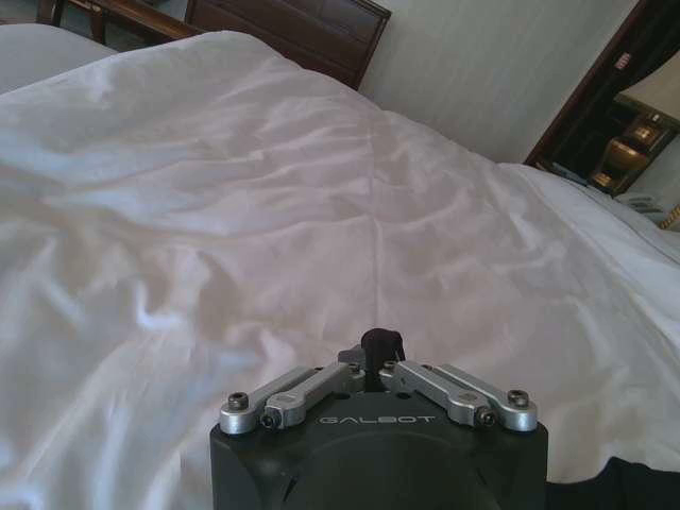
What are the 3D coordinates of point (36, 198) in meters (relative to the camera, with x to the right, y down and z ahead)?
(-0.279, -0.057, 0.381)

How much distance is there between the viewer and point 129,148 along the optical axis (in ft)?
1.582

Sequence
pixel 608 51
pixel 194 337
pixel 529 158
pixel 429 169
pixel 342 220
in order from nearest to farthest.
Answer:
pixel 194 337 < pixel 342 220 < pixel 429 169 < pixel 608 51 < pixel 529 158

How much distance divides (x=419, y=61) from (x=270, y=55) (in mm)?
2107

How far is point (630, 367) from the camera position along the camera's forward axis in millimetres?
599

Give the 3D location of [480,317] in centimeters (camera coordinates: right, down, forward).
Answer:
(17.1, 7.0, 51.7)

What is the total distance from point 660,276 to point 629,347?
1.156 feet

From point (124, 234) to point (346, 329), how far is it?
0.230m

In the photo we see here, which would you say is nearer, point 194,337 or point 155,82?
point 194,337

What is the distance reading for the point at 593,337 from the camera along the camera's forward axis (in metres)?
0.628

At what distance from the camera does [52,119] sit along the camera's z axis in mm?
443

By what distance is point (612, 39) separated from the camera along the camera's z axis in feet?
9.258

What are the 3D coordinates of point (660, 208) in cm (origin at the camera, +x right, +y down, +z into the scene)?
(143.1, -23.3, 187.4)

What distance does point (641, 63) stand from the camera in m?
2.695

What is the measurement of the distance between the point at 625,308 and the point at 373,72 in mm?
2670

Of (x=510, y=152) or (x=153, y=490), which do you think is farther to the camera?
(x=510, y=152)

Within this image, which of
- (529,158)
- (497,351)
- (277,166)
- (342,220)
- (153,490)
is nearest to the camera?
(153,490)

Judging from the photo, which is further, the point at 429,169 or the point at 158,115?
the point at 429,169

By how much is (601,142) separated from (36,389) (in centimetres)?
340.0

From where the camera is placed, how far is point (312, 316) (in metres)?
0.391

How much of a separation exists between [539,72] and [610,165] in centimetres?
124.6

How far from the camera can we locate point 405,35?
2879 mm

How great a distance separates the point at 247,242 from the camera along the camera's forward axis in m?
0.445
